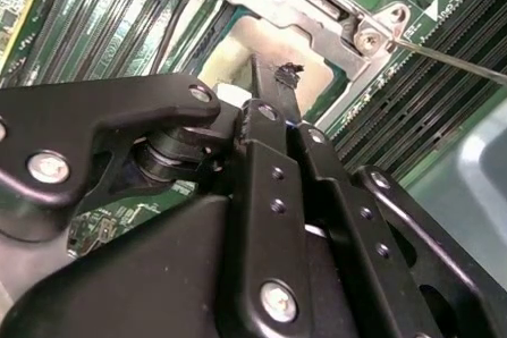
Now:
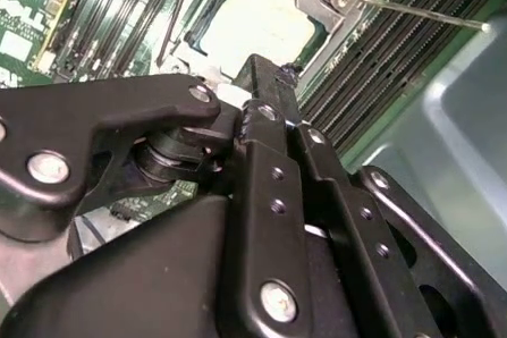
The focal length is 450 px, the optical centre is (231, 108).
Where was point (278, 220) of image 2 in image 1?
on the gripper
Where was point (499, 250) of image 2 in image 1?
out of view
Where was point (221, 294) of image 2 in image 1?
on the gripper
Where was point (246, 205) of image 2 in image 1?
on the gripper
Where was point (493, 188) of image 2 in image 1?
out of view
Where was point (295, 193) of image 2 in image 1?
on the gripper
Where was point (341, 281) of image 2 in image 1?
on the gripper
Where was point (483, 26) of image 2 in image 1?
out of view
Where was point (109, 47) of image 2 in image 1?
hidden
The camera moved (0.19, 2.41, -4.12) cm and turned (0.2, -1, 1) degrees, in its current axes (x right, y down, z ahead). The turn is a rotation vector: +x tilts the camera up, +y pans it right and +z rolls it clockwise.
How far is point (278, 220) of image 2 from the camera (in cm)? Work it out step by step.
In image 1: it moves with the camera, so can't triangulate
Estimated depth ≈ 7.9 cm
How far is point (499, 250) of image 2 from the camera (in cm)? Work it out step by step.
In image 1: out of view, so can't triangulate
Estimated depth ≈ 15.8 cm
